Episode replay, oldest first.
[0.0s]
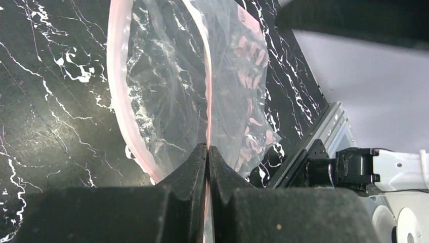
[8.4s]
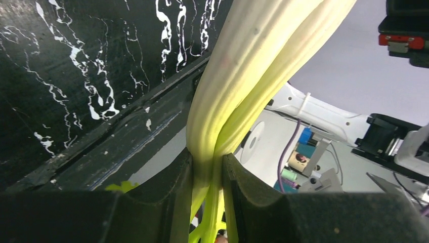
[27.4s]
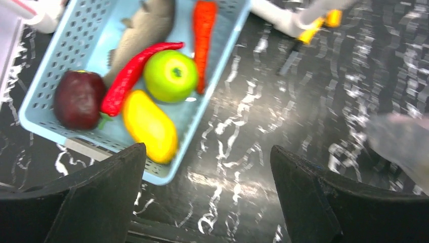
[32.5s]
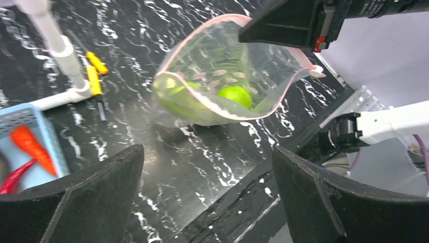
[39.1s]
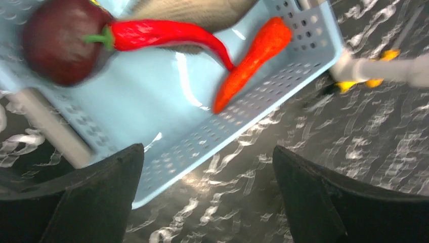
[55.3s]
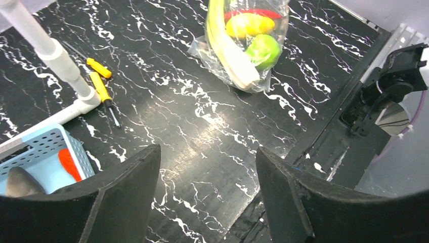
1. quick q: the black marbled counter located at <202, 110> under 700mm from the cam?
yes
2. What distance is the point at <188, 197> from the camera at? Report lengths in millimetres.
428
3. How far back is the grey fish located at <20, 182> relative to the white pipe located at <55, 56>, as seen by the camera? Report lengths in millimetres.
60
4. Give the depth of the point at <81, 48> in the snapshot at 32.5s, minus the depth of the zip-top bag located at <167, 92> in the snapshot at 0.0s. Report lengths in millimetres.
221
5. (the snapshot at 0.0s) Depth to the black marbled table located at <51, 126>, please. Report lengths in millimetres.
242
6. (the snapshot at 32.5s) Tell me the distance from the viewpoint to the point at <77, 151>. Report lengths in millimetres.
480
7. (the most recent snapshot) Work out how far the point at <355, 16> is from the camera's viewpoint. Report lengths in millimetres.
638
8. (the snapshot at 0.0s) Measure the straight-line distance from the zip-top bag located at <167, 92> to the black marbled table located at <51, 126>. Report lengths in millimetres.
155
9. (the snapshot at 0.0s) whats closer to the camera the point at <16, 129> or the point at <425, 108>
point at <16, 129>
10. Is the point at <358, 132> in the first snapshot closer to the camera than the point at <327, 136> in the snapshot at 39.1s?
no
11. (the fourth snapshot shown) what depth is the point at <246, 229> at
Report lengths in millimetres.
510
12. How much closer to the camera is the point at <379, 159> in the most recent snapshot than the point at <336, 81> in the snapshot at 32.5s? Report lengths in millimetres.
247
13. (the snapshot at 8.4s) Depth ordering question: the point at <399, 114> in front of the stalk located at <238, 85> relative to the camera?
no
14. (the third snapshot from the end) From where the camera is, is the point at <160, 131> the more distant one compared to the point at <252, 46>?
yes
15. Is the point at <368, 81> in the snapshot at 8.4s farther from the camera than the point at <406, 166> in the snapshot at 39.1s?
yes
